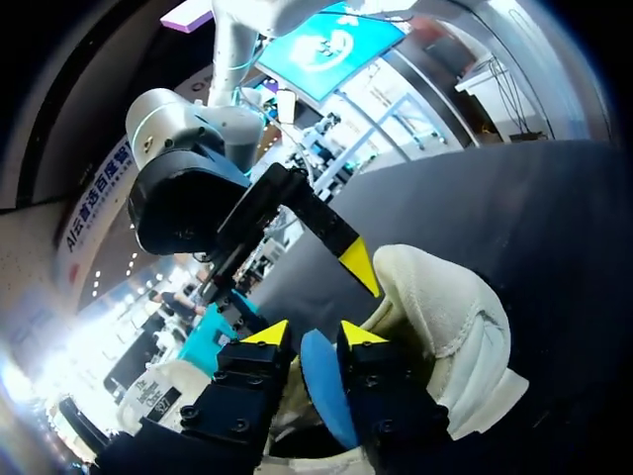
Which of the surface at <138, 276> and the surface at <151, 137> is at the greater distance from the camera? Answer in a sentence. Of the surface at <138, 276> and the surface at <151, 137>, the more distant from the viewpoint is the surface at <138, 276>.
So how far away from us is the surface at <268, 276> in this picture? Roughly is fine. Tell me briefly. The depth at the surface at <268, 276> is 933 mm.
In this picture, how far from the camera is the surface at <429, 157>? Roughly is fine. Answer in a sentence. The distance between the lens and the surface at <429, 157> is 386 mm.
